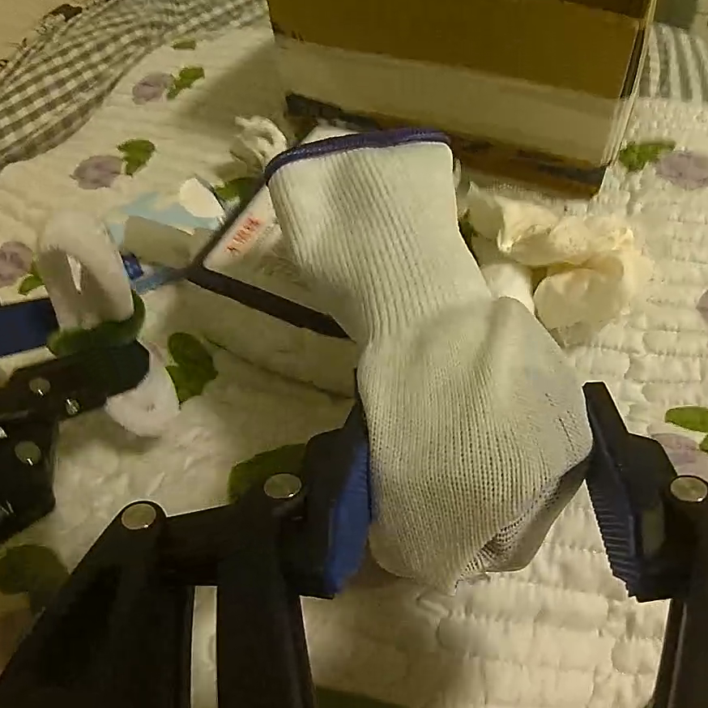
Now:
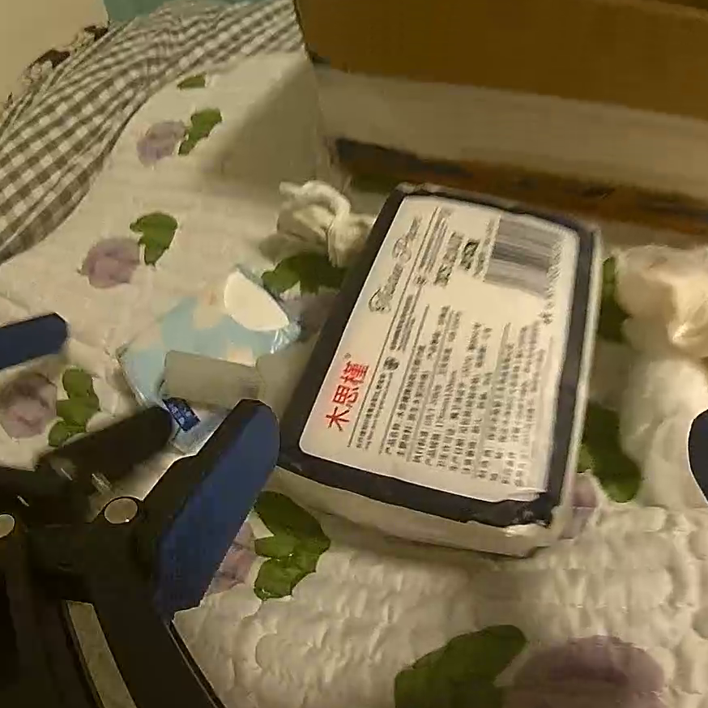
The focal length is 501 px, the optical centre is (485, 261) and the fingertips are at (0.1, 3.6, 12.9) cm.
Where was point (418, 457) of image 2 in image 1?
[277, 277]
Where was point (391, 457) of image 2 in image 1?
[259, 274]
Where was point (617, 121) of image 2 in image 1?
[499, 88]
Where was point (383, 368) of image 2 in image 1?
[272, 224]
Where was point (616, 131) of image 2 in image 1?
[498, 96]
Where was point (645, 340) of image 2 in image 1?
[484, 250]
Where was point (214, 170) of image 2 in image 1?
[190, 113]
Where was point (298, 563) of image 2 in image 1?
[189, 386]
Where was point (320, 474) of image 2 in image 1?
[210, 282]
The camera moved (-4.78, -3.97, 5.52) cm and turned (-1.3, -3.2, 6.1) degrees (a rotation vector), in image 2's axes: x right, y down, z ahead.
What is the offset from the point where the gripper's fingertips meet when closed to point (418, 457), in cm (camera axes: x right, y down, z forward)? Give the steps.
Match in image 1: (277, 277)
Lens distortion: small
Corrected for the turn = (277, 277) rotated by (1.3, 3.2, -6.1) degrees = (311, 285)
Parallax in y = 285 - 457 = -172 px
Pixels from centre = 285 - 261 = 24 px
Depth = (focal length * move down - pixels from centre * move ahead) / parallax = (501 * (-3.97) - 24 * 5.52) / (-172) = (-1988.97 - 132.48) / (-172) = -2121.45 / (-172) = 12.3 cm
Right of the camera ≈ -1.8 cm
Down from the camera ≈ 5.1 cm
Offset = (right, down, depth) - fingertips = (-1.8, 5.1, 12.3) - (0.1, 3.6, 12.9) = (-1.9, 1.5, -0.6) cm
Between the fingers? maybe
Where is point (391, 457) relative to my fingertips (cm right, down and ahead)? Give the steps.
Match in image 1: (259, 274)
Lens distortion: large, but it has little effect on this depth
Corrected for the turn = (259, 274) rotated by (1.3, 3.2, -6.1) degrees = (294, 284)
Parallax in y = 284 - 457 = -173 px
Pixels from centre = 284 - 261 = 23 px
Depth = (focal length * move down - pixels from centre * move ahead) / parallax = (501 * (-3.97) - 23 * 5.52) / (-173) = (-1988.97 - 126.96) / (-173) = -2115.93 / (-173) = 12.2 cm
Right of the camera ≈ -2.5 cm
Down from the camera ≈ 5.1 cm
Offset = (right, down, depth) - fingertips = (-2.5, 5.1, 12.2) - (0.1, 3.6, 12.9) = (-2.6, 1.5, -0.7) cm
Between the fingers? maybe
